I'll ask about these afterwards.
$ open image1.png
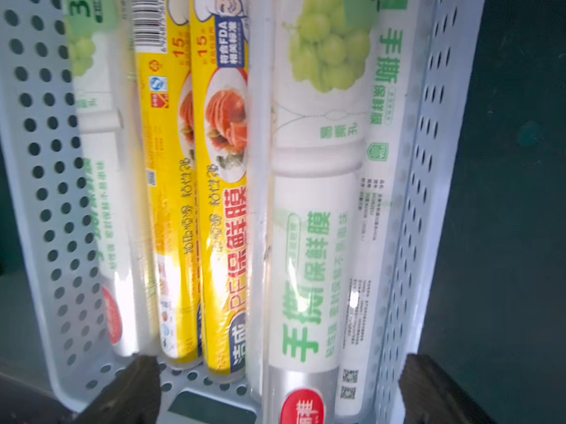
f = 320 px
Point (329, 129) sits 13.6 cm from the camera.
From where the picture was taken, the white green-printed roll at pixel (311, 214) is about 14.9 cm away.
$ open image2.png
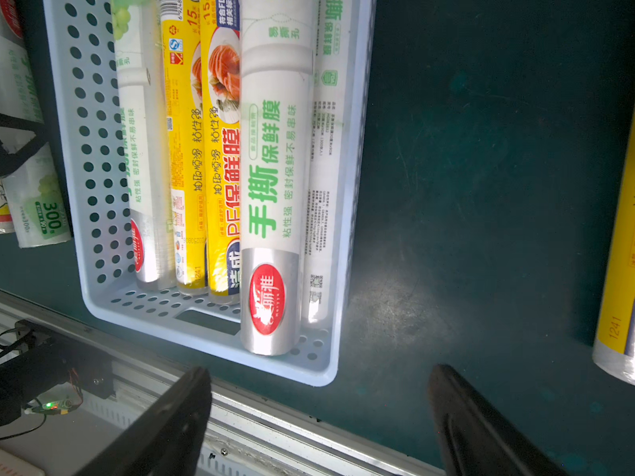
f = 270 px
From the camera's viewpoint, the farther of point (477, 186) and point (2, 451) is point (2, 451).
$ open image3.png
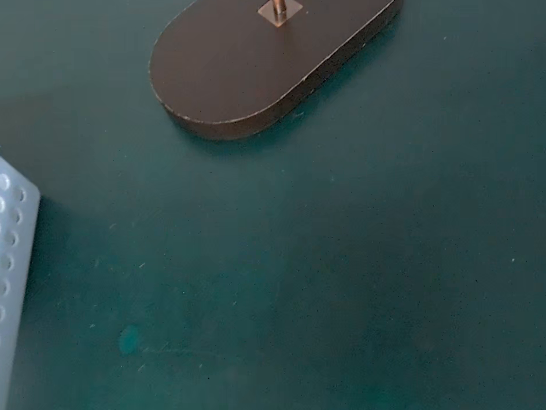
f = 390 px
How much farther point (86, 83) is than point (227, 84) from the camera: 4.4 cm.
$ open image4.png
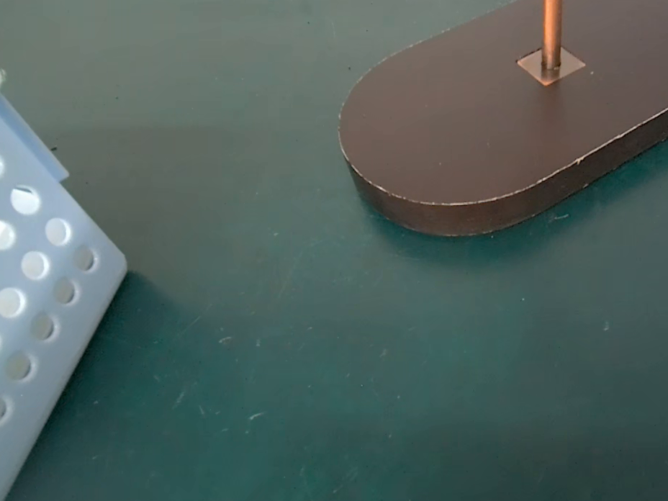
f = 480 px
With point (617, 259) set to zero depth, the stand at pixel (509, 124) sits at 4.5 cm.
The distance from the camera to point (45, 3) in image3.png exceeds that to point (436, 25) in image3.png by 8.0 cm.
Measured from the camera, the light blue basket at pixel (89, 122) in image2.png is 23.5 cm away.
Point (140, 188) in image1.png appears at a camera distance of 23.2 cm.
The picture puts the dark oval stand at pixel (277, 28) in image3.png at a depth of 30.4 cm.
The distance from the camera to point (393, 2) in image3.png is 30.0 cm.
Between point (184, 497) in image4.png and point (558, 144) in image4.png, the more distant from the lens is point (558, 144) in image4.png.
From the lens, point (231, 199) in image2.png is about 24.5 cm away.
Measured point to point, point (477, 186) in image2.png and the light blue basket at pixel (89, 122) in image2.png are 34.0 cm apart.
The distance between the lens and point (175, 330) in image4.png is 22.4 cm.
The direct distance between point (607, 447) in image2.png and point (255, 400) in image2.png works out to 33.7 cm.
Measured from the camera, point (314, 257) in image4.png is 22.9 cm away.
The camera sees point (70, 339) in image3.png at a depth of 23.4 cm.
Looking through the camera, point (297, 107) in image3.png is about 28.9 cm away.
